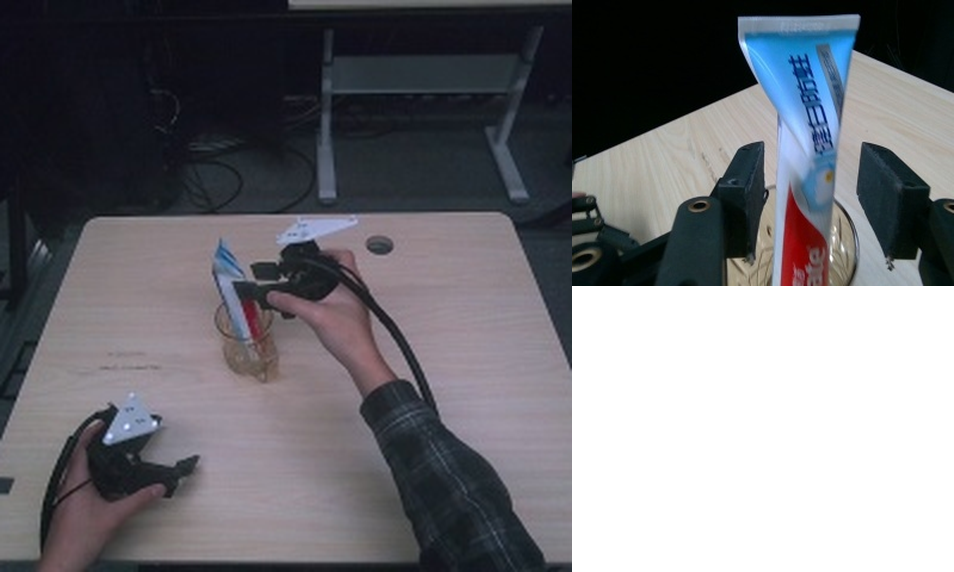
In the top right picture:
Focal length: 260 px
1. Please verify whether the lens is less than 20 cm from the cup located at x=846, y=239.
yes
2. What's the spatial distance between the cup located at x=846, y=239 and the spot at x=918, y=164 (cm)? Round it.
19 cm
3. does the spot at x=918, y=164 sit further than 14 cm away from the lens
yes
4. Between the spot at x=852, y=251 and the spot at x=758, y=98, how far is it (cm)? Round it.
33 cm
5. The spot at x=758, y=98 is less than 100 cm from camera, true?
yes
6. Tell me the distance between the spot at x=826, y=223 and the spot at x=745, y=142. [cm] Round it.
25 cm
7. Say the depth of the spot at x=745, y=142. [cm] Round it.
36 cm
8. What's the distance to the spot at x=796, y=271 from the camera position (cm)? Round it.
13 cm
